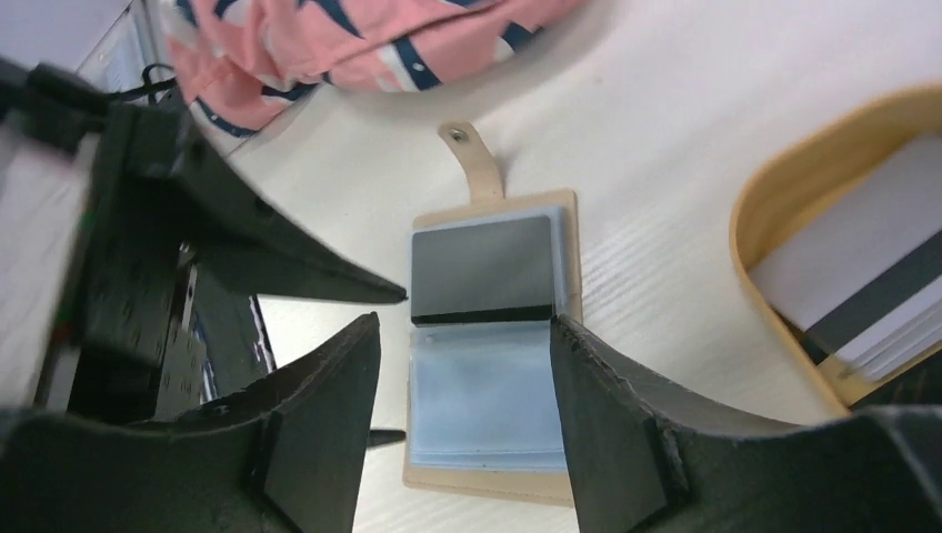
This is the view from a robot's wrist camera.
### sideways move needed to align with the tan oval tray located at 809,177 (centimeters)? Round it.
About 14 centimeters to the right, I think.

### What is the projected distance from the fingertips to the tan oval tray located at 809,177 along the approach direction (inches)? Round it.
Roughly 3 inches.

